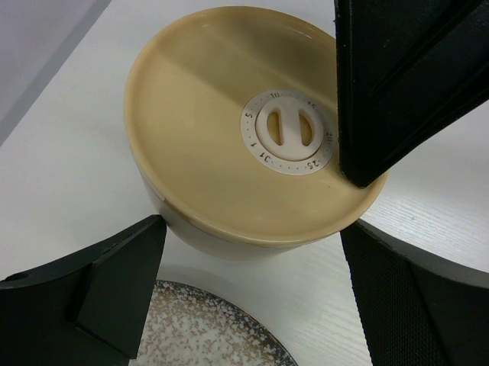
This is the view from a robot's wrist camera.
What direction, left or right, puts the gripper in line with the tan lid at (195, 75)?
Left.

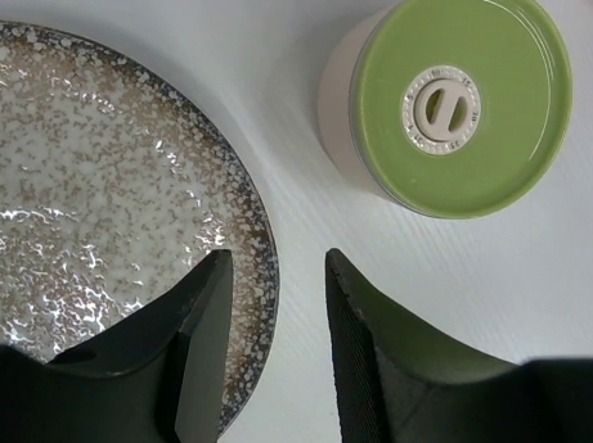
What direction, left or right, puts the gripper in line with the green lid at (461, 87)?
Right.

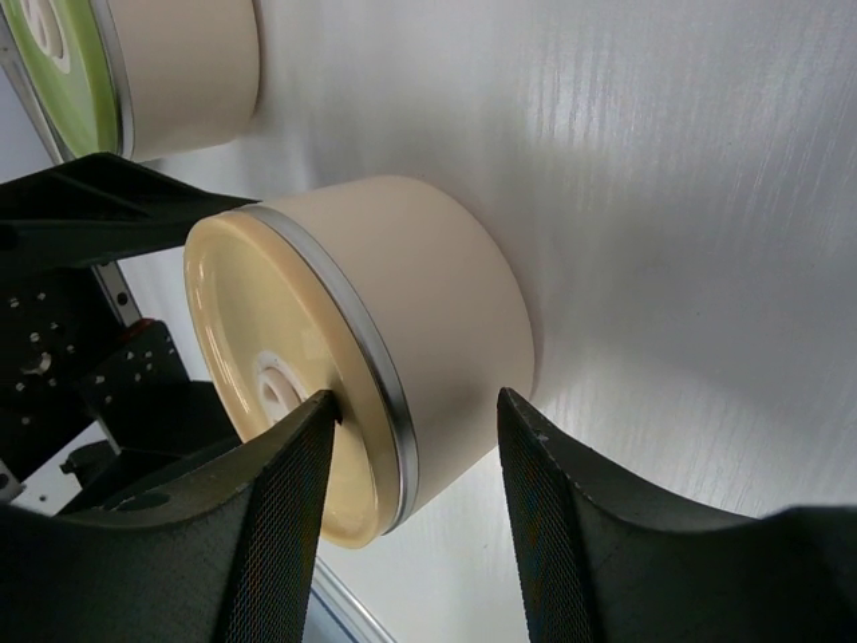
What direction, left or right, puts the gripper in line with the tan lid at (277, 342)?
Left.

